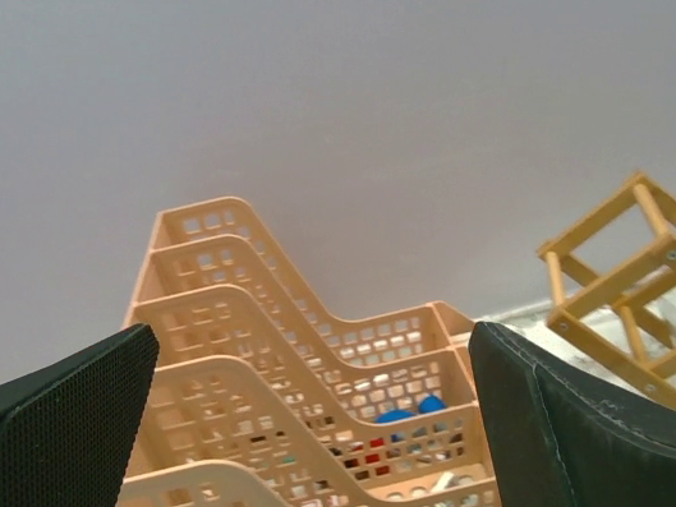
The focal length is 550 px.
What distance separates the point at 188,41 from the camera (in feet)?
1.683

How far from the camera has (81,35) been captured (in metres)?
0.496

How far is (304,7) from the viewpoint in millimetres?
516

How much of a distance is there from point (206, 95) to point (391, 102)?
0.613 ft

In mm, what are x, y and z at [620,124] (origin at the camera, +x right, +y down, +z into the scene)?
(325, -149, 637)

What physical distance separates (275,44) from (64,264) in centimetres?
32.7

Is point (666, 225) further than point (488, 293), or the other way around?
point (488, 293)

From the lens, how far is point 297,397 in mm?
472

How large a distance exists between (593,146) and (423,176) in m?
0.207

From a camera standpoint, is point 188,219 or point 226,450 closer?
point 226,450

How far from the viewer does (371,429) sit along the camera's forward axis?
19.72 inches

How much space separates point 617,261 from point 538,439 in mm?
723

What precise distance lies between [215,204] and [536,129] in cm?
36.2

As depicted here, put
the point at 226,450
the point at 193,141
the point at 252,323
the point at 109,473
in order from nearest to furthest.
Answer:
1. the point at 109,473
2. the point at 226,450
3. the point at 252,323
4. the point at 193,141

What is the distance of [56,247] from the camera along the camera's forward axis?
589 mm

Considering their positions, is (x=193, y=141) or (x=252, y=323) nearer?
(x=252, y=323)

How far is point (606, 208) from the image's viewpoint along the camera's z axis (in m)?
0.520

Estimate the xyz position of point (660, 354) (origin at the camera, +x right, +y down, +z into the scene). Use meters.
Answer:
(0.296, 0.093, 0.504)

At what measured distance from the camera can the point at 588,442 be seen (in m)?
0.083

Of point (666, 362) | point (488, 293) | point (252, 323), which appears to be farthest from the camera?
point (488, 293)

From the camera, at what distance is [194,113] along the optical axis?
0.547 meters

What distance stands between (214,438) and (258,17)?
1.220 ft

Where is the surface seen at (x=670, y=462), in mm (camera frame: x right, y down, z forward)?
(39, 24, 63)
